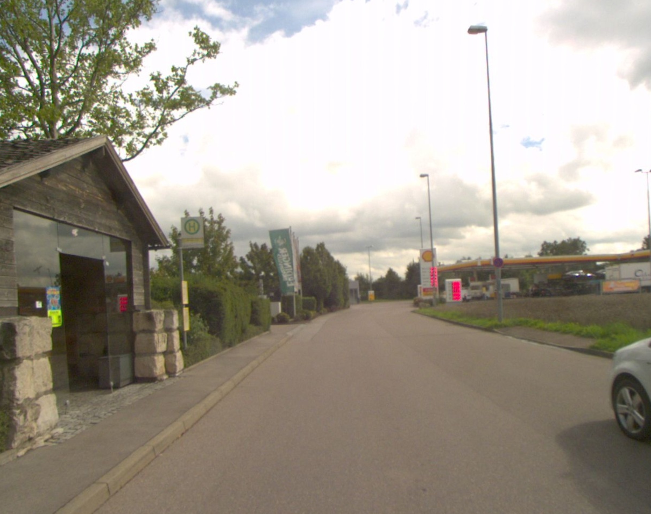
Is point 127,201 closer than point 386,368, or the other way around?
point 127,201

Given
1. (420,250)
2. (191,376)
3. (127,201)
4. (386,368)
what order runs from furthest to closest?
(420,250) > (386,368) > (191,376) > (127,201)

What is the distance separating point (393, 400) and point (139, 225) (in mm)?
5416

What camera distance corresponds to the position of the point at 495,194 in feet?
65.2

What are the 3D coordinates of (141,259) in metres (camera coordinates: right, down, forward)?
(-3.43, 0.09, 9.32)

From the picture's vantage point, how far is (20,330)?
5451mm

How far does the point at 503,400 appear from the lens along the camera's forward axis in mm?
7532

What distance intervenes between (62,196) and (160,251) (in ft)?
9.84

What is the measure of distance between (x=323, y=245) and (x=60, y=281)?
138ft

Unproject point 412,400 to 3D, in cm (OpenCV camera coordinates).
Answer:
(142, 234, 771)

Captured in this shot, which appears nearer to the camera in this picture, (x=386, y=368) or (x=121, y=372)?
(x=121, y=372)

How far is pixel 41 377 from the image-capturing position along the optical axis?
5.28 m

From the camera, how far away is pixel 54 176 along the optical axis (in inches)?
237

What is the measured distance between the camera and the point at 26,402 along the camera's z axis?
4.83m

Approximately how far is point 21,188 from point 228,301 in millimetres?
8304

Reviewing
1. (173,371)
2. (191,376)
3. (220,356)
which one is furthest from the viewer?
(220,356)

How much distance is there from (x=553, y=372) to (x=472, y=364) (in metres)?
1.90

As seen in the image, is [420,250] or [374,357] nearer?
[374,357]

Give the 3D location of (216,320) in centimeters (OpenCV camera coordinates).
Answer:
(-283, 170, 1283)

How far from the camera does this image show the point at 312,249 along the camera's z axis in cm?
4443

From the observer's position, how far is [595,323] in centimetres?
1467

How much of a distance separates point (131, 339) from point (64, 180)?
3168mm

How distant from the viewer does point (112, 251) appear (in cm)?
955
